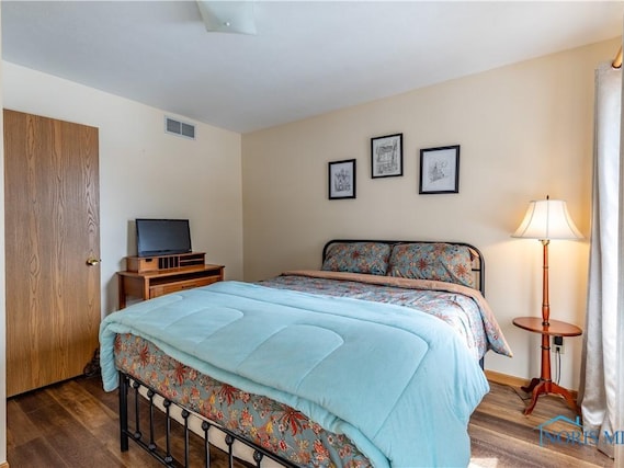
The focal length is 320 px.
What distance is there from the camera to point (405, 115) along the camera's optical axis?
3.04 m

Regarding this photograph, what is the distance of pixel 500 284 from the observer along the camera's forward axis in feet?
8.55

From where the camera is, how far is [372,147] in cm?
322

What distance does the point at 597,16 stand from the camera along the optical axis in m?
1.97

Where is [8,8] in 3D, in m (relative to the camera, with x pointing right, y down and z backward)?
(-1.72, -1.28, -1.79)

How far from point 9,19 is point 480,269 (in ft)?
11.8

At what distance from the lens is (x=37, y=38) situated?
6.86ft

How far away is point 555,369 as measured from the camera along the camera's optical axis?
7.83 ft

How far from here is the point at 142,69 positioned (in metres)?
2.52

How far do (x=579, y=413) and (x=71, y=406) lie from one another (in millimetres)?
3312

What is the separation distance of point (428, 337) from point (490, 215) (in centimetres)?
182

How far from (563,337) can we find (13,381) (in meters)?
3.74

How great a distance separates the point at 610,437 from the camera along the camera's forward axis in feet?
5.68

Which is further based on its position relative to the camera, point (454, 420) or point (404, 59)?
point (404, 59)

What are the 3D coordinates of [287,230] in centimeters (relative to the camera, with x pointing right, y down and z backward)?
(-30, -4, -390)

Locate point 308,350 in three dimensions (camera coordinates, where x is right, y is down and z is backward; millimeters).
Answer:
(-12, 391, -1091)

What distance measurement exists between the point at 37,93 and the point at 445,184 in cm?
341

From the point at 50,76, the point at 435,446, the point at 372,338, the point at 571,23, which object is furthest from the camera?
the point at 50,76

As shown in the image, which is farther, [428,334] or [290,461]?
[428,334]

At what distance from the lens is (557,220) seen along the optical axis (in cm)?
210

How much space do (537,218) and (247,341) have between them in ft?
6.64

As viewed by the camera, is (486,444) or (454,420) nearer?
(454,420)

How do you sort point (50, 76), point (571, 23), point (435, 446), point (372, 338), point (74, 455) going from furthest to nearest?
point (50, 76), point (571, 23), point (74, 455), point (372, 338), point (435, 446)
